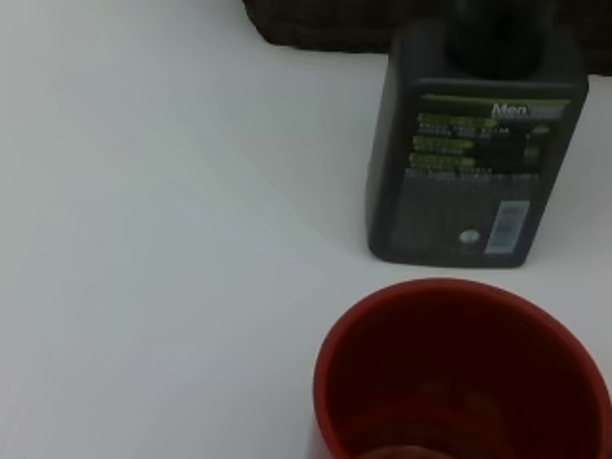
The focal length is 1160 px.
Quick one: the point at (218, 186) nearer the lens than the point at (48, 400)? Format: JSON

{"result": false}

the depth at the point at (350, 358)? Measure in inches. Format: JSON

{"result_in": 14.5}

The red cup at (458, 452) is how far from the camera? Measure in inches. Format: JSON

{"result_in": 16.4}

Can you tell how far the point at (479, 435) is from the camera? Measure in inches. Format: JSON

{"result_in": 16.2}

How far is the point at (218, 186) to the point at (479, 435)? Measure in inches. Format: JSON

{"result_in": 6.2}

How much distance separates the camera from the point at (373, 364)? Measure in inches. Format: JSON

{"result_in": 15.2}

